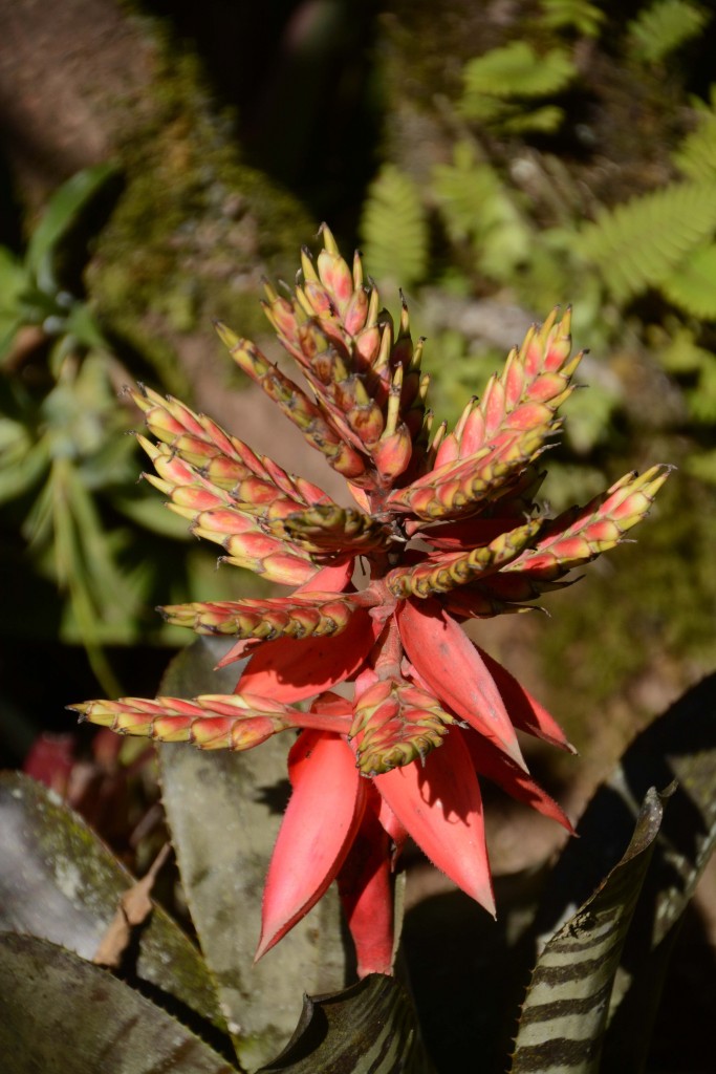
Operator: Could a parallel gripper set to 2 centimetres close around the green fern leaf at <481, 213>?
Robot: no
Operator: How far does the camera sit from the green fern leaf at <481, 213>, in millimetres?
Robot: Around 681 millimetres.
